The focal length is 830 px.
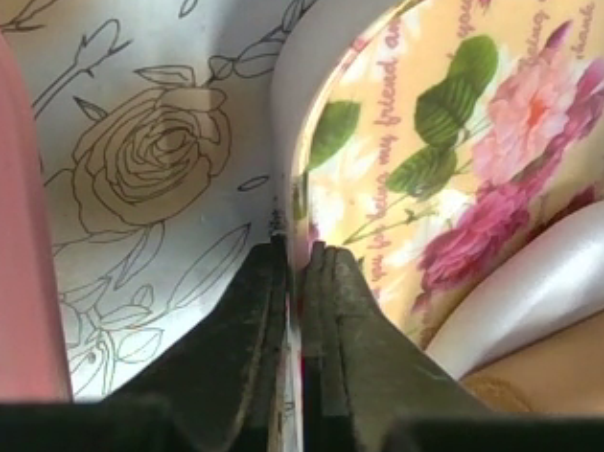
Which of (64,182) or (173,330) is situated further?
(173,330)

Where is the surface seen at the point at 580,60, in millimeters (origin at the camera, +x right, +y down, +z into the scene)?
(59, -35, 172)

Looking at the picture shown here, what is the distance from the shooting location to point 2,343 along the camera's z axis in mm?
119

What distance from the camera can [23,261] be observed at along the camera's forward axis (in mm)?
109

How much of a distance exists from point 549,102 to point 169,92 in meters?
0.093

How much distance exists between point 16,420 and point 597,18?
0.521 ft

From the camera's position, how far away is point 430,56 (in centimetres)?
14.1

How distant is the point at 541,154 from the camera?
0.616 ft

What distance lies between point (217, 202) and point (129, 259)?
0.056ft

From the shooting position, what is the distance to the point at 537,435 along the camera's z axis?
33 mm

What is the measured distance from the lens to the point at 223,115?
0.125 metres

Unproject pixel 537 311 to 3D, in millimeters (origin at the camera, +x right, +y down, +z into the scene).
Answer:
(62, 22, 216)

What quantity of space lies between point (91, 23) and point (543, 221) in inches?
5.65

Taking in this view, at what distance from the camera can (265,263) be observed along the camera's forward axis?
0.126m

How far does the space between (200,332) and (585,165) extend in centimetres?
13.9

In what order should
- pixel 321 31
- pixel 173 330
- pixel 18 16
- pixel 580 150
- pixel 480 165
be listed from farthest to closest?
pixel 580 150 > pixel 480 165 > pixel 173 330 > pixel 321 31 > pixel 18 16

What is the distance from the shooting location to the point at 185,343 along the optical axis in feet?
0.312

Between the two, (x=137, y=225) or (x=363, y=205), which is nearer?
(x=137, y=225)

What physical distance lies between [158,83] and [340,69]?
0.025m

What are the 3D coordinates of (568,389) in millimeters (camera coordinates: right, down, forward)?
(69, 42, 217)

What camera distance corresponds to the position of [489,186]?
182 mm

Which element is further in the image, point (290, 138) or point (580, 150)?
point (580, 150)

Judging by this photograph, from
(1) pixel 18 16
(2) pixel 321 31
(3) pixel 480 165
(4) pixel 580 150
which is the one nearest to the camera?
(1) pixel 18 16
